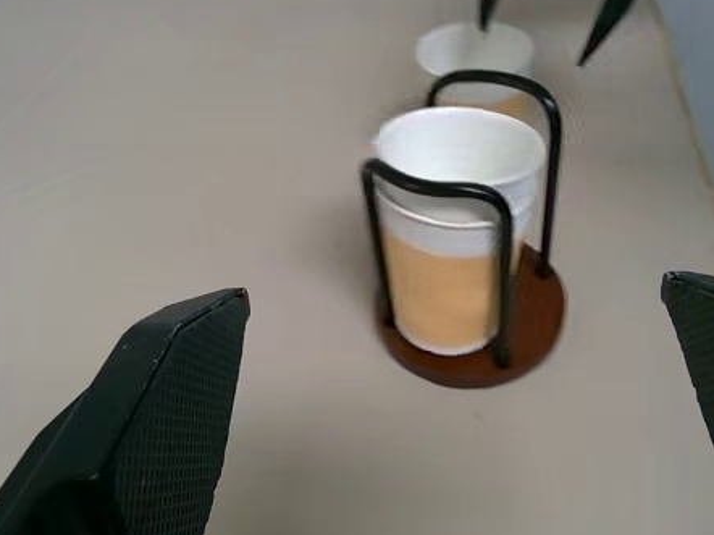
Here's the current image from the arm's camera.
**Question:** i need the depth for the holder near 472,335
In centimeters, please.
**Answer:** ~30.3 centimeters

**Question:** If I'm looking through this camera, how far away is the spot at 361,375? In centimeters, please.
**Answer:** ~32.4 centimeters

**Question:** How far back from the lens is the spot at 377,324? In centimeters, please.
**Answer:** ~34.2 centimeters

